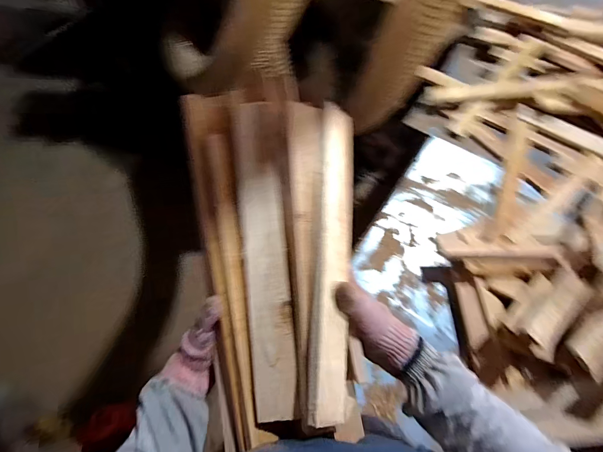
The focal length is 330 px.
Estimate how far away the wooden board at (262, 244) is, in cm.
41.3
